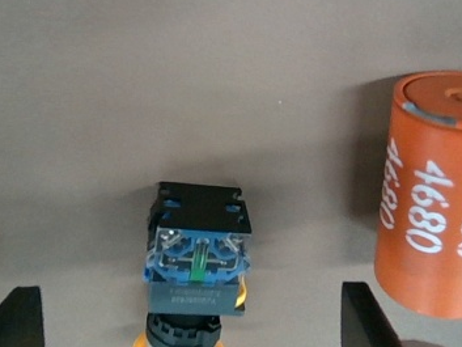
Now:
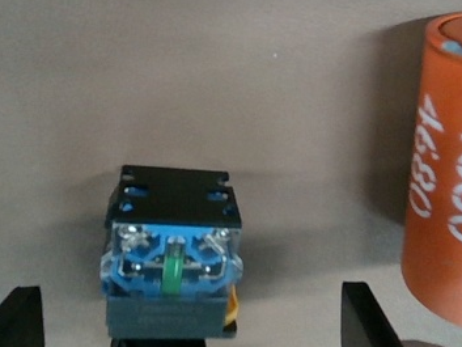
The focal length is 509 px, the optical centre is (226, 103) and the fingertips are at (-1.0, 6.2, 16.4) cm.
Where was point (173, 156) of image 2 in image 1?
[198, 173]
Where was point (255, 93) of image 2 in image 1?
[263, 129]
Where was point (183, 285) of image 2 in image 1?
[206, 275]
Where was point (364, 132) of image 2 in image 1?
[347, 160]
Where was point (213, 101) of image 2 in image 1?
[231, 134]
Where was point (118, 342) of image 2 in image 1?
[154, 316]
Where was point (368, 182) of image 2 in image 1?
[349, 197]
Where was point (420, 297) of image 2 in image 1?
[386, 289]
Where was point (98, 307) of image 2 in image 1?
[139, 287]
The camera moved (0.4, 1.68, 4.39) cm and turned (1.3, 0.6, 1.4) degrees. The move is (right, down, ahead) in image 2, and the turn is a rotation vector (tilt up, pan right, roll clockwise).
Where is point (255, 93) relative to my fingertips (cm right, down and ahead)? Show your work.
Match in image 1: (263, 129)
Lens distortion: small
Corrected for the turn = (263, 129) rotated by (-1.3, -0.6, -1.4) degrees = (258, 140)
Parallax in y = 140 - 93 = 47 px
Pixels from centre = 140 - 103 = 37 px
Depth = (focal length * move down - pixels from centre * move ahead) / parallax = (509 * 1.68 - 37 * 4.39) / 47 = (855.12 - 162.43) / 47 = 692.69 / 47 = 14.7 cm
Right of the camera = (x - centre x) * depth / focal length = (255 - 226) * 14.7 / 509 = 0.8 cm
Down from the camera = (y - centre y) * depth / focal length = (93 - 103) * 14.7 / 509 = -0.3 cm
From the fingertips = (right, down, depth) - fingertips = (0.8, -0.3, 14.7) - (-1.0, 6.2, 16.4) = (1.8, -6.5, -1.7) cm
Between the fingers? no
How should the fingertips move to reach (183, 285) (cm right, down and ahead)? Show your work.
Match in image 1: (206, 275)
Lens distortion: small
Corrected for the turn = (206, 275) rotated by (-1.3, -0.6, -1.4) degrees = (205, 289)
Parallax in x = 205 - 183 = 22 px
Pixels from centre = 205 - 226 = -21 px
Depth = (focal length * move right - pixels from centre * move ahead) / parallax = (509 * 0.4 - (-21) * 4.39) / 22 = (203.6 - (-92.19)) / 22 = 295.79 / 22 = 13.4 cm
Right of the camera = (x - centre x) * depth / focal length = (183 - 226) * 13.4 / 509 = -1.1 cm
Down from the camera = (y - centre y) * depth / focal length = (285 - 103) * 13.4 / 509 = 4.8 cm
From the fingertips = (right, down, depth) - fingertips = (-1.1, 4.8, 13.4) - (-1.0, 6.2, 16.4) = (-0.1, -1.4, -3.0) cm
Between the fingers? maybe
